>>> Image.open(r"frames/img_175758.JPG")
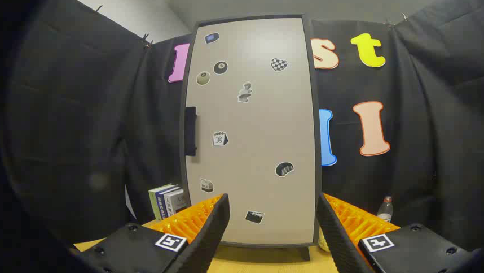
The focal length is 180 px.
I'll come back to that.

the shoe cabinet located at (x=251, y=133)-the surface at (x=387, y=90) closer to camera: the shoe cabinet located at (x=251, y=133)
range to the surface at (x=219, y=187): 51.5 cm
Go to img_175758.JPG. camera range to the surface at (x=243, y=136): 49.7 cm
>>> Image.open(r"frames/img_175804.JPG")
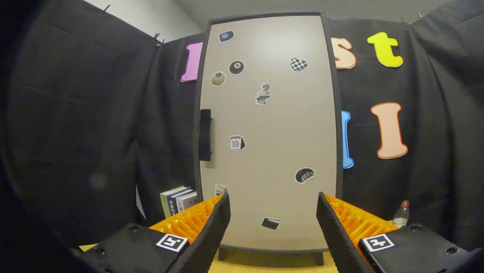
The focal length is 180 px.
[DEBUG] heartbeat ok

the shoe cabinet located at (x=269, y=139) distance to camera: 45.9 cm
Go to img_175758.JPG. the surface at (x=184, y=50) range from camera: 113.1 cm
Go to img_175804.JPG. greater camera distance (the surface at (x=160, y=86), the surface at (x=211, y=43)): the surface at (x=160, y=86)
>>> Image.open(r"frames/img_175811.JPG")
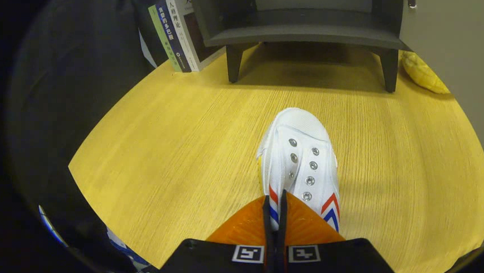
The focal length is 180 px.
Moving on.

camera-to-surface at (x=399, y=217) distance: 13.8 cm
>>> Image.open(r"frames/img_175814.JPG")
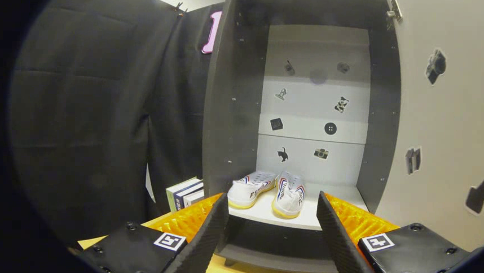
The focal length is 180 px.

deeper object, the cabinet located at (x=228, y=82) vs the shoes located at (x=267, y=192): the shoes
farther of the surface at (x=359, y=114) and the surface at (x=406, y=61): the surface at (x=359, y=114)
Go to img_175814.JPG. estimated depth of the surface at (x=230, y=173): 44.0 cm
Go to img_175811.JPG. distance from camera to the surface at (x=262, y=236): 9.2 cm
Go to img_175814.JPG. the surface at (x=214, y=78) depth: 32.8 cm
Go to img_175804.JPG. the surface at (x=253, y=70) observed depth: 47.4 cm
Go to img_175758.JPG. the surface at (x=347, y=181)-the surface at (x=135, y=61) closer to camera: the surface at (x=347, y=181)
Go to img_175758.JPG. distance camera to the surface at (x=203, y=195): 52.6 cm
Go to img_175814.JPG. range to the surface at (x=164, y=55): 92.8 cm
